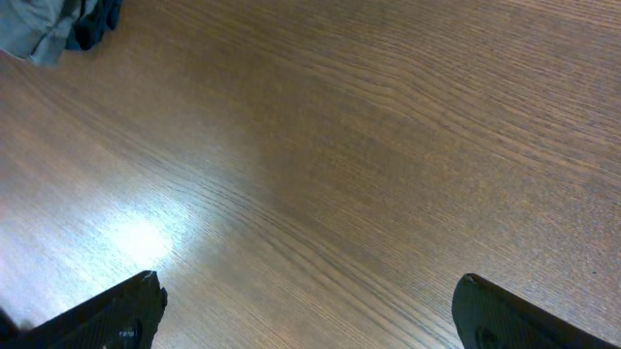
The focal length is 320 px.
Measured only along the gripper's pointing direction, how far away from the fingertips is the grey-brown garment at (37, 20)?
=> ~29 cm
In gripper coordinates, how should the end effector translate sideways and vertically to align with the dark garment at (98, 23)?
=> left 25 cm and up 8 cm
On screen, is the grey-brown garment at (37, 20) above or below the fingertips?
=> above
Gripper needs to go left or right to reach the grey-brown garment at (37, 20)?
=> left
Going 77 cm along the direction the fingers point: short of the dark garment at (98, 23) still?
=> nope
